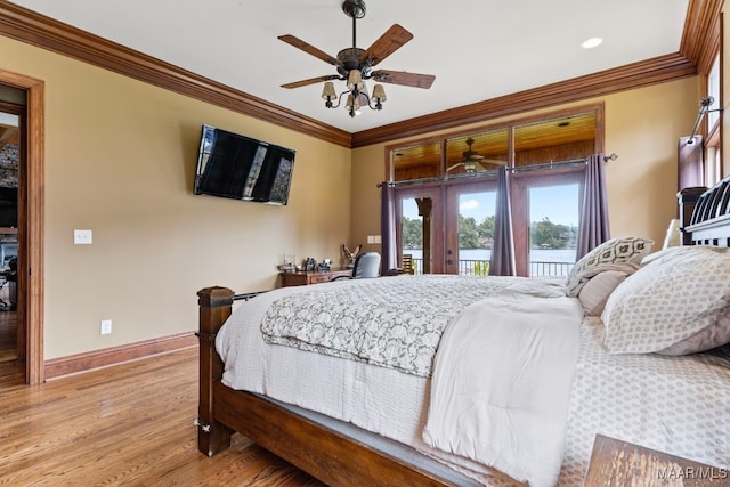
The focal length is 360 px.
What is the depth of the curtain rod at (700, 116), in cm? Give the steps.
Opposite edges: (720, 107), (687, 144)
Real span ≈ 33.9 cm
Span in pixels = √((720 - 687)² + (144 - 107)²) = 50 px
Distance = focal length · real span / span in pixels = 360 · 33.9 / 50 = 244.1 cm
